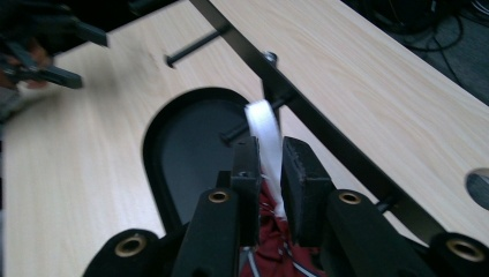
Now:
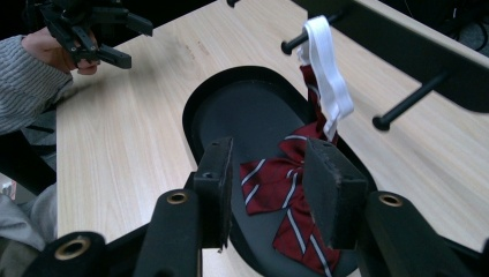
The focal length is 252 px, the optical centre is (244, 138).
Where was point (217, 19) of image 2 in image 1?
[184, 22]
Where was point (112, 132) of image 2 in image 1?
[68, 156]
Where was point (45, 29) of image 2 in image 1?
out of view
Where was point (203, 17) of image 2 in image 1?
[169, 20]
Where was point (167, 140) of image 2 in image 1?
[128, 167]
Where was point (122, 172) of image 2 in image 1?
[78, 205]
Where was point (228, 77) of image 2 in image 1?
[193, 97]
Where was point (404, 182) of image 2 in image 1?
hidden
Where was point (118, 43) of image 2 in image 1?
[76, 45]
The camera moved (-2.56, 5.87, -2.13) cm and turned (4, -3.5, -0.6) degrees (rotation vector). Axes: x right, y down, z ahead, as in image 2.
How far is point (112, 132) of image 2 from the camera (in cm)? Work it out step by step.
Match in image 1: (68, 156)
Lens distortion: small
Without the rotation = (68, 156) rotated by (-4, 3.5, 0.6) degrees = (89, 171)
Disparity in y = 171 - 132 = 39 px
Pixels from centre = 171 - 138 = 33 px
Depth = (focal length * move down - pixels from centre * move ahead) / disparity = (252 * 5.87 - 33 * (-2.13)) / 39 = (1479.24 - (-70.29)) / 39 = 1549.53 / 39 = 39.7 cm
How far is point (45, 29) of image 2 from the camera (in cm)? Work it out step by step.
Match in image 1: out of view, so can't triangulate
Estimated depth ≈ 36.1 cm
